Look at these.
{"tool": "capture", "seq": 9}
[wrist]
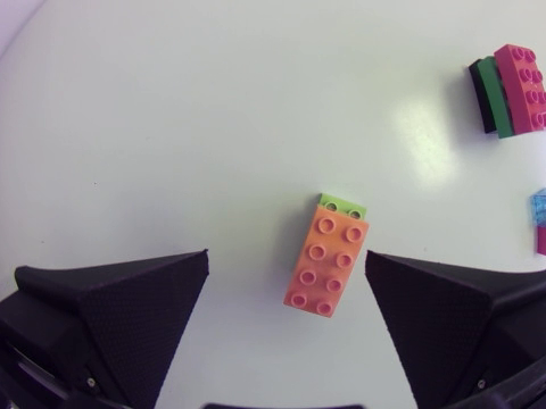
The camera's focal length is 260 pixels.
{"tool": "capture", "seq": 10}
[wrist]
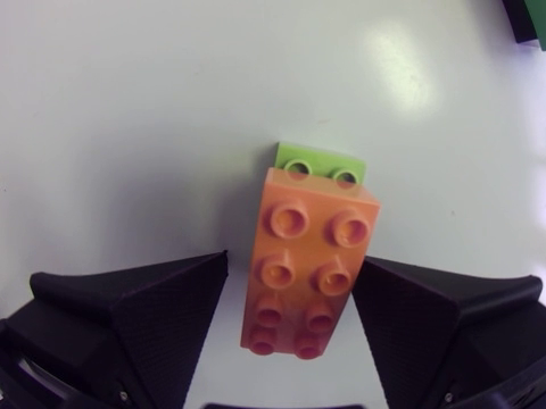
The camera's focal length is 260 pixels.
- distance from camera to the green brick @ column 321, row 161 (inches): 4
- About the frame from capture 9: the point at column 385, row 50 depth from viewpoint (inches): 7
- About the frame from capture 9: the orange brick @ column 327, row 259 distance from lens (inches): 6
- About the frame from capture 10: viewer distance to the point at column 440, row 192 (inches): 4
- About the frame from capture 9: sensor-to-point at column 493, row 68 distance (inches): 5
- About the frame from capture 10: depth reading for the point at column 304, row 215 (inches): 3
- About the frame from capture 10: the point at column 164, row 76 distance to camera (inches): 4
